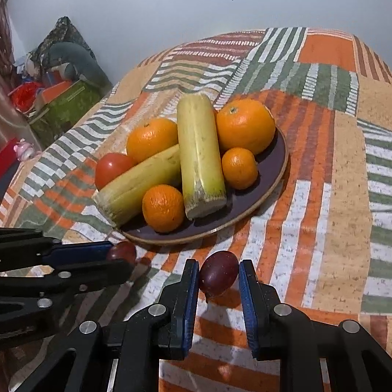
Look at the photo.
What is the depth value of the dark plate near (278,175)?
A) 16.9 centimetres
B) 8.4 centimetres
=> A)
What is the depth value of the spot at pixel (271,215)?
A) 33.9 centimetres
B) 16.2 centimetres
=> B)
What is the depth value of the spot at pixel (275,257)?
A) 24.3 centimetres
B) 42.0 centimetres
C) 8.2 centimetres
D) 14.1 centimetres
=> D)
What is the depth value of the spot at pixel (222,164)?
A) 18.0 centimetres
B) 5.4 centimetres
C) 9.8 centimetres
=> A)
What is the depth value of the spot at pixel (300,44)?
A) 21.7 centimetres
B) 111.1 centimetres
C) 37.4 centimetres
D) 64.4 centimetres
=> C)
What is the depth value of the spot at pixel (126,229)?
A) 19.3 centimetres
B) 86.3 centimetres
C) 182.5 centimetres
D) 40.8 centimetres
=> A)
